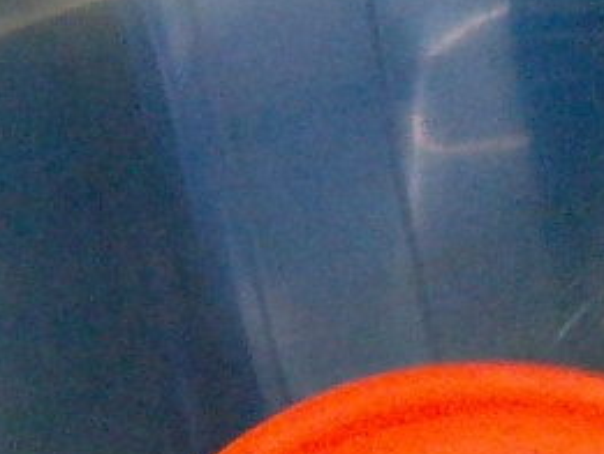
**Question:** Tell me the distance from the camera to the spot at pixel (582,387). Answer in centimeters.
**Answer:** 8.7 cm

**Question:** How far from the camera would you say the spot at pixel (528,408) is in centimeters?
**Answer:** 8.7 cm

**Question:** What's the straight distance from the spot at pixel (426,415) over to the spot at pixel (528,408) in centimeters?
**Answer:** 1.0 cm

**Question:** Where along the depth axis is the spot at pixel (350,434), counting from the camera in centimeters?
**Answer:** 8.4 cm

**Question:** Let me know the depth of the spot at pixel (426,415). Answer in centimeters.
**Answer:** 8.6 cm

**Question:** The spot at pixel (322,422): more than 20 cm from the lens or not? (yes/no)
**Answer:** no

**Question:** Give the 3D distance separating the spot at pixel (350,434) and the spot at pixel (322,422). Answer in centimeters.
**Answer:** 0.3 cm

